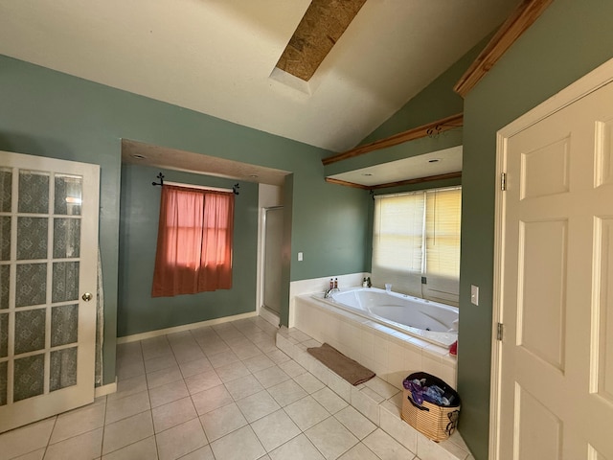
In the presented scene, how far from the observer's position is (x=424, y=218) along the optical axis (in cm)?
333

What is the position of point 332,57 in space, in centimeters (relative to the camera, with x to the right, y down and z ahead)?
(25, -163, 223)

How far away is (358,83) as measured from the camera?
2561 mm

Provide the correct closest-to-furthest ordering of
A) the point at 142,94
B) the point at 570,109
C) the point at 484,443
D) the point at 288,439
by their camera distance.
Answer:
the point at 570,109, the point at 484,443, the point at 288,439, the point at 142,94

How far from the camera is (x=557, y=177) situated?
965 millimetres

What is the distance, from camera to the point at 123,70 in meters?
1.96

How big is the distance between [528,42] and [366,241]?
3.18 metres

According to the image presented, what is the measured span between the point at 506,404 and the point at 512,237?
33.9 inches

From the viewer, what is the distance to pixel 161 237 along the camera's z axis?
3.21 metres

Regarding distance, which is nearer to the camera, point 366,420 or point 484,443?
point 484,443

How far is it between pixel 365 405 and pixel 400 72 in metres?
3.23

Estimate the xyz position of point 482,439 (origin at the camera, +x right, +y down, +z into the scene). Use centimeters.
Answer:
(103, 123, 139)

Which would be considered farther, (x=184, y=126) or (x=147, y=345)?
(x=147, y=345)

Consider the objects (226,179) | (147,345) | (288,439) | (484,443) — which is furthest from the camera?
(226,179)

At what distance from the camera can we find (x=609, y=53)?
0.78 metres

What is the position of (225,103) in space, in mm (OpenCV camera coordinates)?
(-829, -1290, 2428)

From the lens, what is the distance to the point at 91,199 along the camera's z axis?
6.41 ft

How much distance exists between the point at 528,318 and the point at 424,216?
2.42 meters

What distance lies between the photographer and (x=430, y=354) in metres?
1.86

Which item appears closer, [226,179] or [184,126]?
[184,126]

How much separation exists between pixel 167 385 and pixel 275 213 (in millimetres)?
2574

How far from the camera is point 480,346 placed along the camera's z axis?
1.43 meters

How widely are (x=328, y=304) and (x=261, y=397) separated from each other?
121cm
